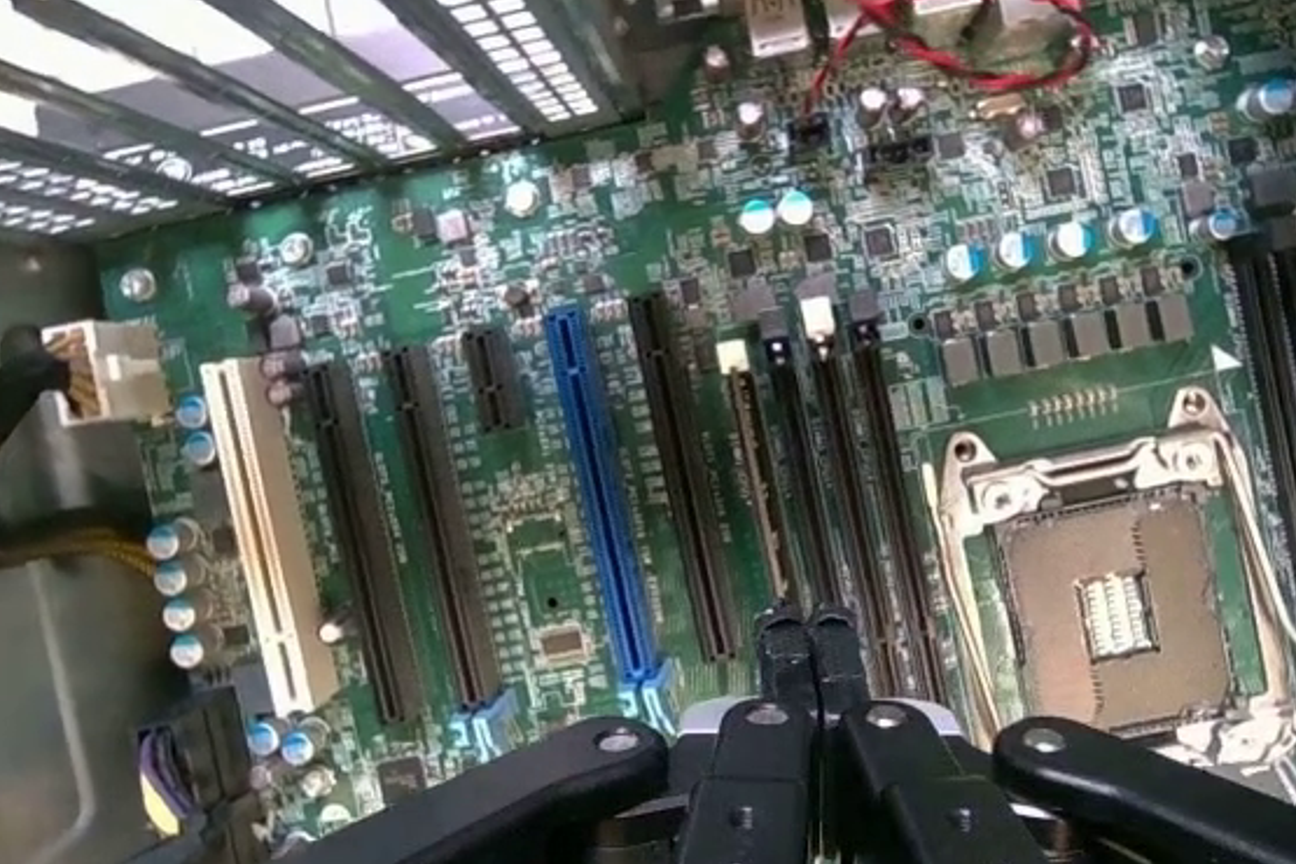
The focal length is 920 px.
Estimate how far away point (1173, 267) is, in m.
0.222
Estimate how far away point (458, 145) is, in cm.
22.1
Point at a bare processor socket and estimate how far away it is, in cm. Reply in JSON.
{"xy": [1110, 605], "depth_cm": 22.4}
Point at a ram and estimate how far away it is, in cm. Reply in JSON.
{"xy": [755, 491], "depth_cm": 22.1}
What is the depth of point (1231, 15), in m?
0.221
